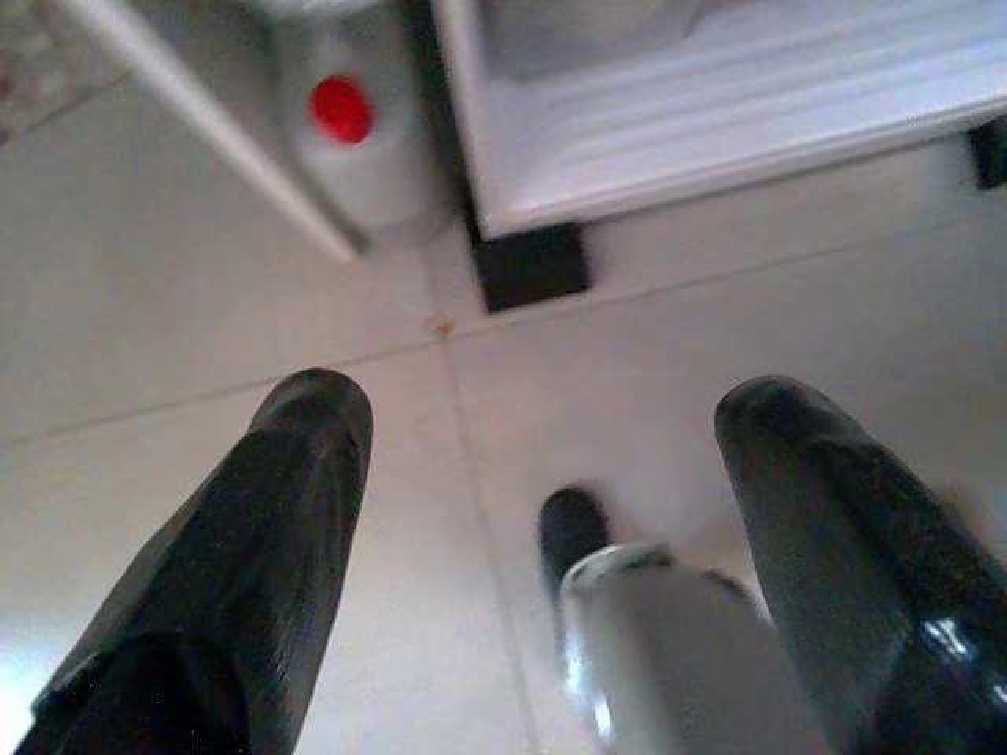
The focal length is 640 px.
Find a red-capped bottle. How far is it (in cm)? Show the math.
Location: (342, 112)
Edges: (292, 145), (420, 108)
Span in the image = √((420 - 292)² + (145 - 108)²) = 133 px
Real span ≈ 9.4 cm
Distance from the camera = focal length × real span / span in the image = 640 × 9.4 / 133 = 45.2 cm
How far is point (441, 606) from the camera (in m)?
0.64
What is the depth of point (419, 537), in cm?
64.3
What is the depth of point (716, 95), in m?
0.57
